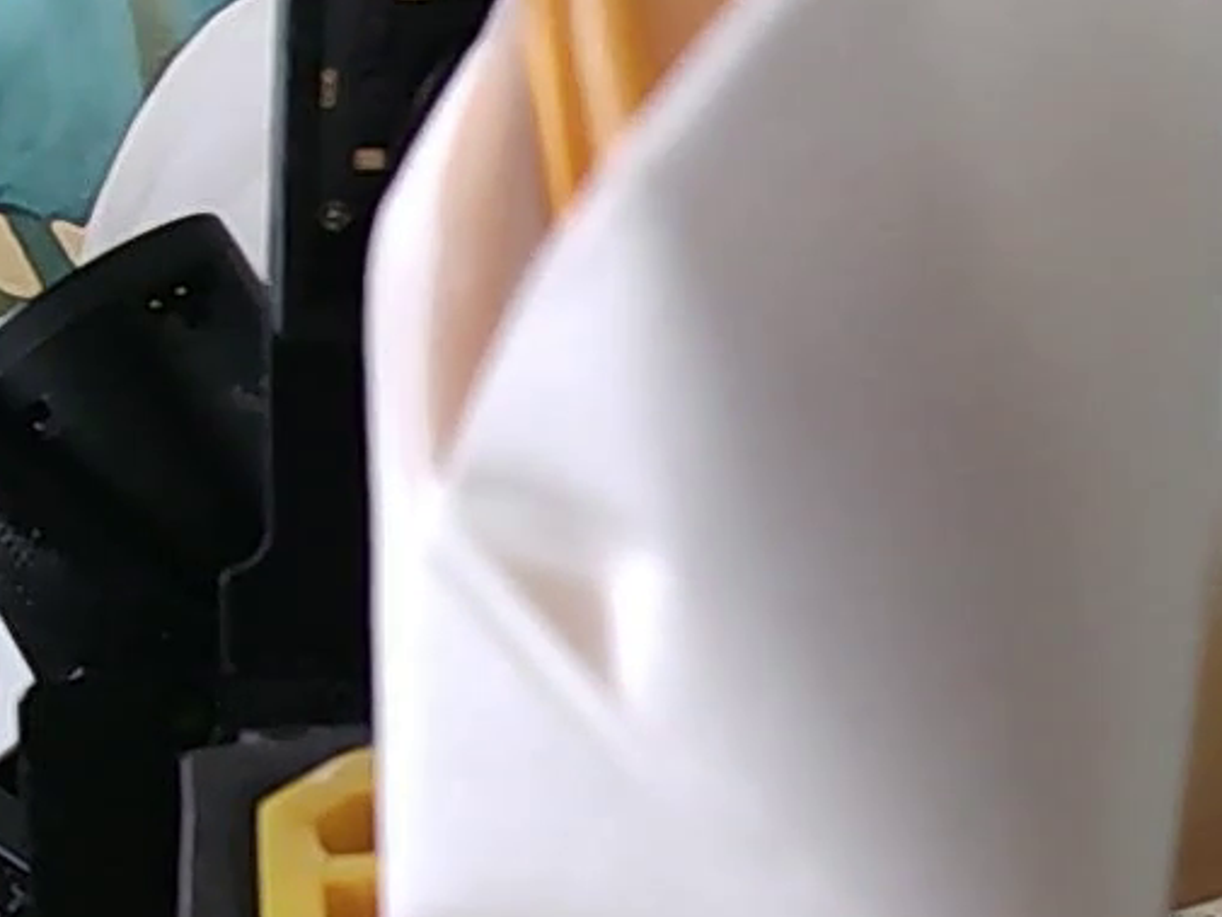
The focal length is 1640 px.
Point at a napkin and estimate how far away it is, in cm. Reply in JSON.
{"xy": [802, 477], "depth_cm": 5.7}
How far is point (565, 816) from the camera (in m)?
0.063
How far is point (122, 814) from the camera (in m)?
0.149
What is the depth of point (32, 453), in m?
0.213
